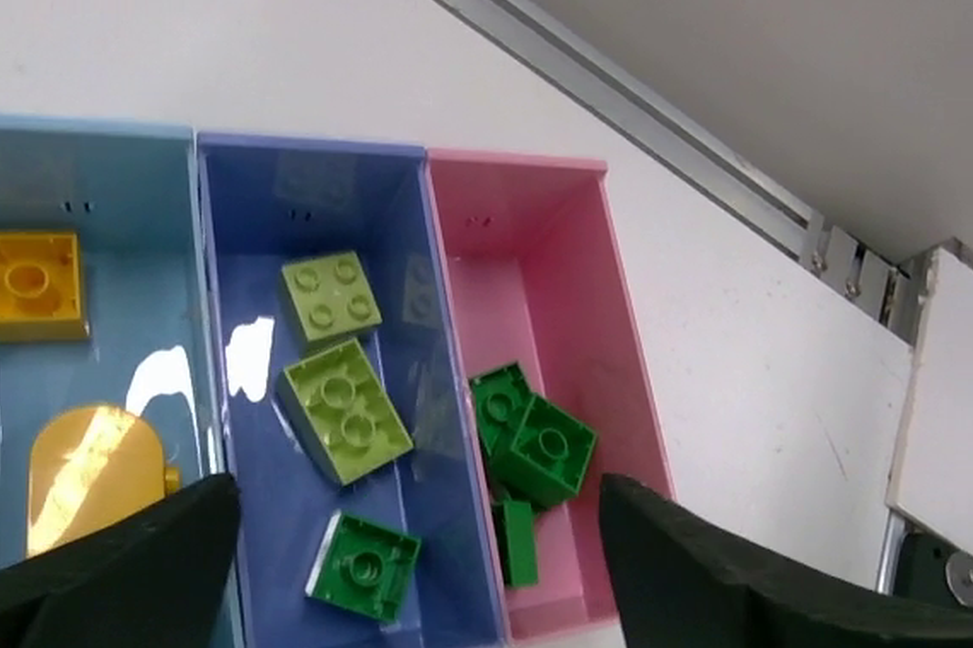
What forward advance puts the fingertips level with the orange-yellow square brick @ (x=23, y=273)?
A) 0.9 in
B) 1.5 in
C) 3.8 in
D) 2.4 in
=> C
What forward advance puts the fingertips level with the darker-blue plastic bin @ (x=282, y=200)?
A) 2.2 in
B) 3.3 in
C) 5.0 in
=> C
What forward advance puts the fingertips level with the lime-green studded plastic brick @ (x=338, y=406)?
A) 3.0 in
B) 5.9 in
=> A
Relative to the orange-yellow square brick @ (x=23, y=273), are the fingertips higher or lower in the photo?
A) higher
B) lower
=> B
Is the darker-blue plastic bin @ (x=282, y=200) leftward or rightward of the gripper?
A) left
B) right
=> A
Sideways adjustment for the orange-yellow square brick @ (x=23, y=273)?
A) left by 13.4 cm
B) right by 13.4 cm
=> A
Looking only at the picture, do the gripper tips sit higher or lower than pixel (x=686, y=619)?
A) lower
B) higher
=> B
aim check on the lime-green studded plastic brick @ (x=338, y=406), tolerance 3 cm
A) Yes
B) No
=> B
